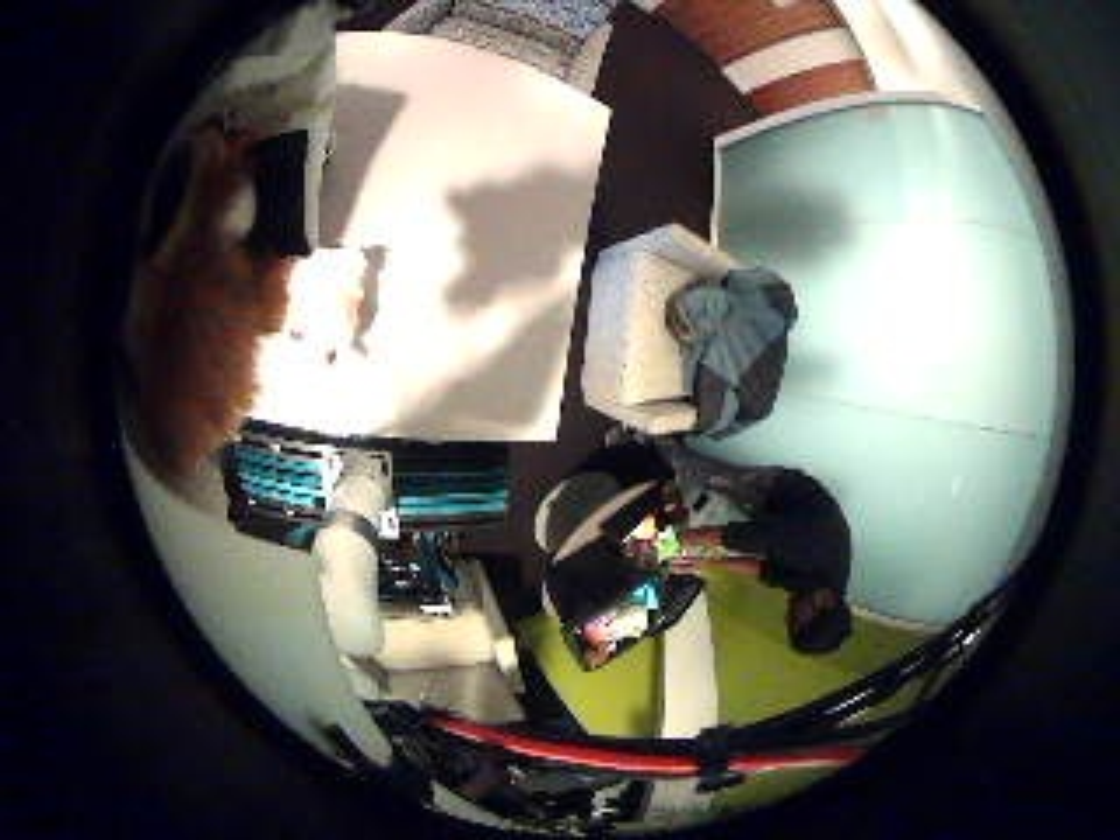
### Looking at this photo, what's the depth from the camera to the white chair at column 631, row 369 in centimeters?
103.3 cm

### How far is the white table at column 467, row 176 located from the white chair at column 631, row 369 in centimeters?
83.7 cm

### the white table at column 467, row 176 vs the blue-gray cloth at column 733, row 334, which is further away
the blue-gray cloth

